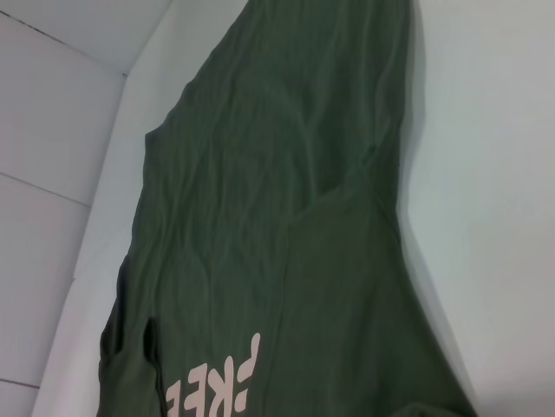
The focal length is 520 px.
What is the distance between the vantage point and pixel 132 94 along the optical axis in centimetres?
122.0

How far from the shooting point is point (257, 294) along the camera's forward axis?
39.7 centimetres

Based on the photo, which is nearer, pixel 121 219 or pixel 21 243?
pixel 121 219

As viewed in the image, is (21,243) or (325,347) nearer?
(325,347)

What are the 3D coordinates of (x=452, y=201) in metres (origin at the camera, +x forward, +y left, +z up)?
(0.274, -0.088, 0.005)

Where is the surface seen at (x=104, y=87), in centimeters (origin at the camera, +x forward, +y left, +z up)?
(132.5, 44.5, 31.0)

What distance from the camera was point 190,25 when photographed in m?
0.973

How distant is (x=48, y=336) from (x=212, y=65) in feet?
2.052

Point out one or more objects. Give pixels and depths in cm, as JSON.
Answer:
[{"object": "pale wall", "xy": [52, 113], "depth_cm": 120.9}]

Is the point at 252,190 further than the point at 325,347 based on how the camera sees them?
Yes

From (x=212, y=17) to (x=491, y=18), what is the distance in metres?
0.627

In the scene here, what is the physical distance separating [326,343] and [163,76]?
0.828 m

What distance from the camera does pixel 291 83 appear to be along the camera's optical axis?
1.606ft

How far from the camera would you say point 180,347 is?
1.582 feet

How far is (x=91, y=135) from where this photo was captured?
1.252 meters

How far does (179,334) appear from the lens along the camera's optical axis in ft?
1.629

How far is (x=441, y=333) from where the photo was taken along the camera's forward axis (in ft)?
0.820

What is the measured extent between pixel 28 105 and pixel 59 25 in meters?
0.210
